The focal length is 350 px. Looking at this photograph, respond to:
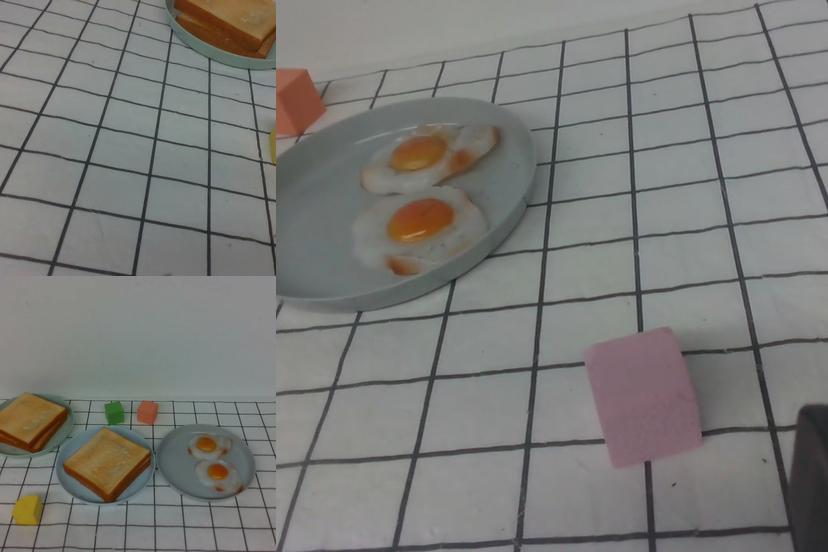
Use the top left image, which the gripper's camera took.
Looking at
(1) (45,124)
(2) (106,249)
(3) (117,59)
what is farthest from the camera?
(3) (117,59)

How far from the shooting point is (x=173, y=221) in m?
0.26

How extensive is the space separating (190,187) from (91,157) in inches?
3.31

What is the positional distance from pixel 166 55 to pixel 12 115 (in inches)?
7.92

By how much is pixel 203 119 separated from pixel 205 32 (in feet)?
0.46

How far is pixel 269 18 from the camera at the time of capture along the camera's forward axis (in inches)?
16.59

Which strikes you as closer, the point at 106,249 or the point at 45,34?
the point at 106,249

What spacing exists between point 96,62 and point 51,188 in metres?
0.17

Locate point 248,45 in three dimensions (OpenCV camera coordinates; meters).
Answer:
(0.130, -0.109, 0.401)

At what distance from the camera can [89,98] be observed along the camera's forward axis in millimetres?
338

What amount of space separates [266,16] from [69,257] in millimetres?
367

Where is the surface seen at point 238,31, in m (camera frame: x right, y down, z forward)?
(0.117, -0.125, 0.399)

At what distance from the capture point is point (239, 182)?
0.968 feet

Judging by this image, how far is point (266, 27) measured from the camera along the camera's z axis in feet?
1.34

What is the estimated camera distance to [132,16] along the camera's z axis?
0.48 metres

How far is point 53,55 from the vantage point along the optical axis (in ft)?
1.24

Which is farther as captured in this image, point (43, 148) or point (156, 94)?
point (156, 94)

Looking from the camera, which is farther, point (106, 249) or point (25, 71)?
point (25, 71)

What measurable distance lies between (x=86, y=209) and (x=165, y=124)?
122 mm

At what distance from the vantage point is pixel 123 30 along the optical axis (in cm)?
44.5

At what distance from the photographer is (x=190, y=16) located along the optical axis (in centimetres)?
43.1

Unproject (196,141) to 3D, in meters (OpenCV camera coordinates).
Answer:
(0.055, 0.003, 0.323)

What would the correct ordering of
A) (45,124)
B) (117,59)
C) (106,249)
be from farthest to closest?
(117,59) → (45,124) → (106,249)
